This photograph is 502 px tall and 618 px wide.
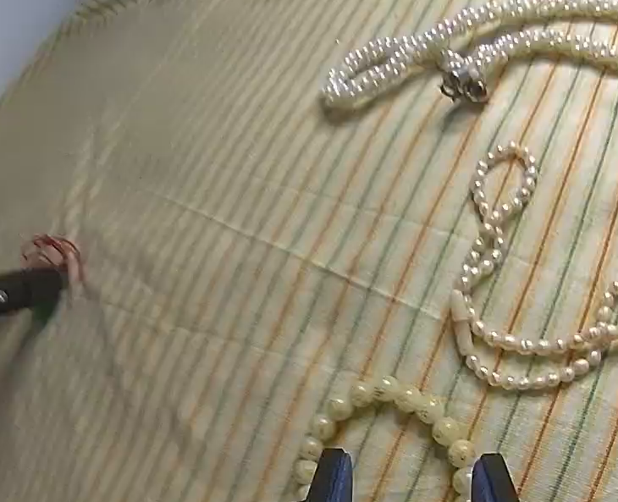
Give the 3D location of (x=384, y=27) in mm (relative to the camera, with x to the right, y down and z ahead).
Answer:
(30, -103, 222)

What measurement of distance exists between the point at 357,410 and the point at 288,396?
1.00 inches

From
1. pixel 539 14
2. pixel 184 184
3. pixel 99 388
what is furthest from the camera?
pixel 184 184

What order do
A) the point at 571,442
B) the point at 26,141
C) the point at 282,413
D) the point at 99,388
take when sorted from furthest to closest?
the point at 26,141
the point at 99,388
the point at 282,413
the point at 571,442

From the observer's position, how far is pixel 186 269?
8.24 inches

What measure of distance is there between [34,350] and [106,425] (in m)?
0.08

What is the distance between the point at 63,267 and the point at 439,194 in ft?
0.65

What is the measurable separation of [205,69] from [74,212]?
10.5 centimetres

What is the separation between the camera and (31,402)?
23.2 cm

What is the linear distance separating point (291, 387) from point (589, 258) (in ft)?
0.33

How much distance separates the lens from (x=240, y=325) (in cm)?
18.4

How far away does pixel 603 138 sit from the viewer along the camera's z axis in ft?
0.48

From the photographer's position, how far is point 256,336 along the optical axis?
7.01 inches

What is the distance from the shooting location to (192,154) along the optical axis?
24.1 centimetres

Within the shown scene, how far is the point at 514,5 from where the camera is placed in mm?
185

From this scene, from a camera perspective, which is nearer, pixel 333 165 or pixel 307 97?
pixel 333 165

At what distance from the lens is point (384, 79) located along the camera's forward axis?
200 mm

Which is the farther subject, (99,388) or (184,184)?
(184,184)

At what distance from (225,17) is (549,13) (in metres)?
0.19

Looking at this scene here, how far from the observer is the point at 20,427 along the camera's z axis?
0.23m

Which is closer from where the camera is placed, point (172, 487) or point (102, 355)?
point (172, 487)

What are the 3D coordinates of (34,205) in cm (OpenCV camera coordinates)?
(-18.1, -3.5, 30.7)

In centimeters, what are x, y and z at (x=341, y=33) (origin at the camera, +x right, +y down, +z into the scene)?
(1.2, -10.4, 23.3)
